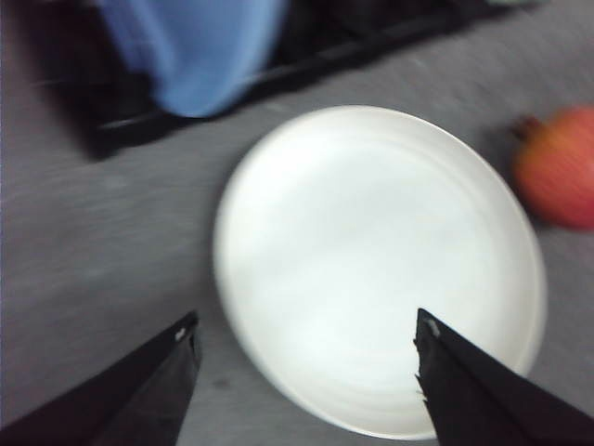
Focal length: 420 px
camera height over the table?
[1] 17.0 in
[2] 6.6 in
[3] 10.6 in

[3]

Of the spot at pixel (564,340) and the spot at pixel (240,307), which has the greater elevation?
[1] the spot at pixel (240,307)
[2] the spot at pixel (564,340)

[1]

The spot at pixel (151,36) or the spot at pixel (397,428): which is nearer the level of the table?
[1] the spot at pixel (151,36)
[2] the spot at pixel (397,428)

[2]

